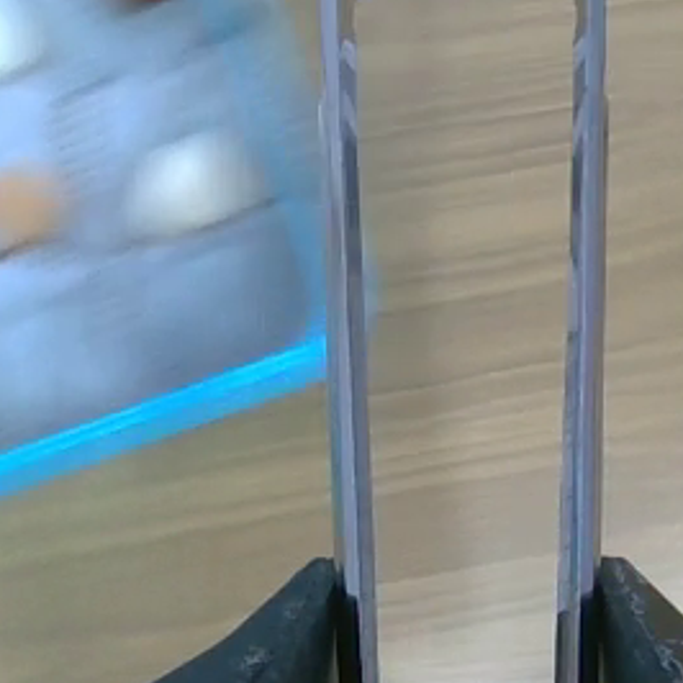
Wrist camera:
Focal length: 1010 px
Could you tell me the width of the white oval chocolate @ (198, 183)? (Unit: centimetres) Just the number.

3

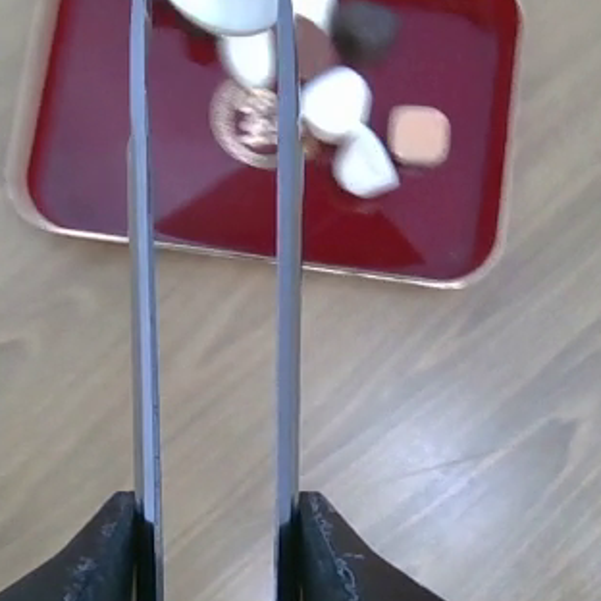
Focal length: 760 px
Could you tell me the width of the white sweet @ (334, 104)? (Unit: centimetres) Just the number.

4

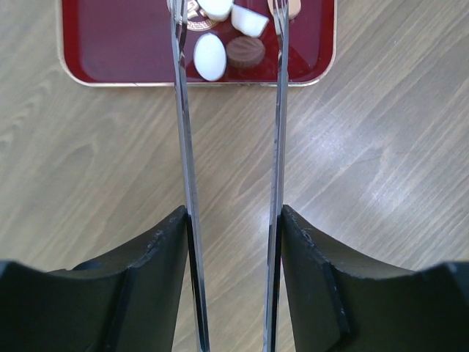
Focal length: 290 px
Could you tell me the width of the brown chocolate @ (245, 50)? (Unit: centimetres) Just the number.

3

